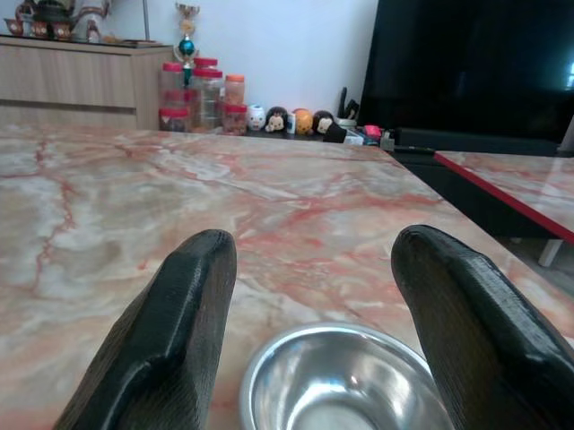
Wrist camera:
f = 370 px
farther target (the point at (212, 102), the point at (283, 129)):
the point at (283, 129)
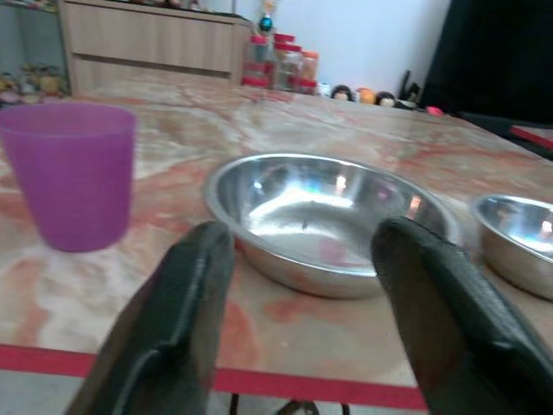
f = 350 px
farther target (the point at (283, 367), the point at (107, 181)):
the point at (107, 181)
